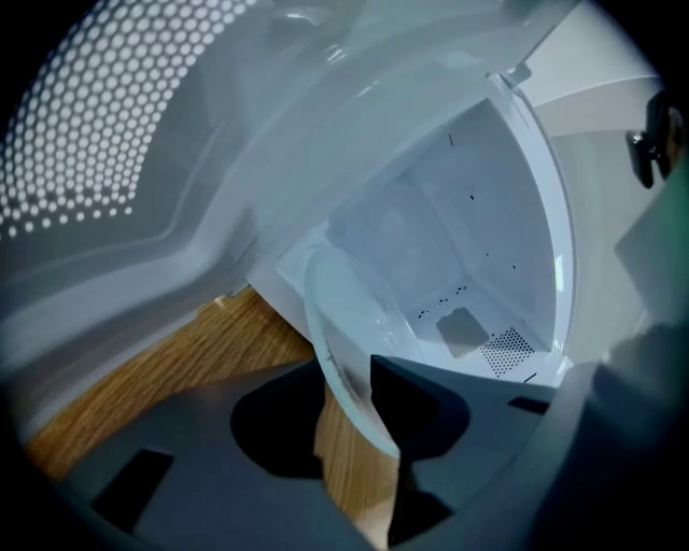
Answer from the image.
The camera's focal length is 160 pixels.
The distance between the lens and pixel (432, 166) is 17.7 cm.
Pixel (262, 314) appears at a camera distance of 12.4 cm.
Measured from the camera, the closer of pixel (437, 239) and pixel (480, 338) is pixel (480, 338).
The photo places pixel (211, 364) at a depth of 7.3 cm.
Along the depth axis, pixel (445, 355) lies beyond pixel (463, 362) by 3.3 cm.
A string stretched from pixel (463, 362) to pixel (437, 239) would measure 23.4 cm.
